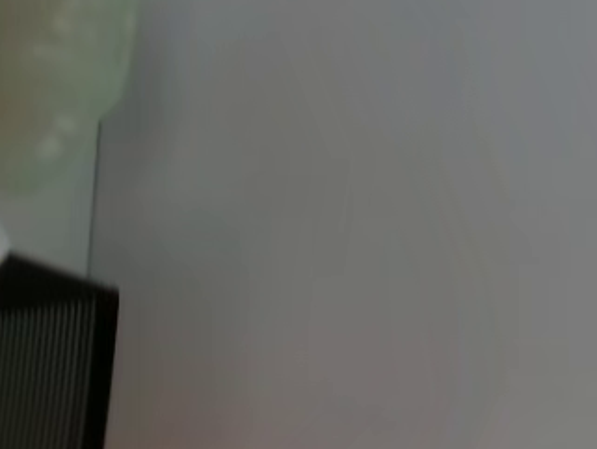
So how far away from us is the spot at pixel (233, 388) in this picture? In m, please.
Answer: 0.444 m.
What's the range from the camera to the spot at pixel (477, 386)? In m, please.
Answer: 0.386 m.
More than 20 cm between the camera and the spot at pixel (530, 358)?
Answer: Yes.
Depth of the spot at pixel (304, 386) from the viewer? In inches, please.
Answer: 16.8 in.
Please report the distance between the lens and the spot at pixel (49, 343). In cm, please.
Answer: 35.4 cm.
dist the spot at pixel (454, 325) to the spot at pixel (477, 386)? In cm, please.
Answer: 2.4 cm.
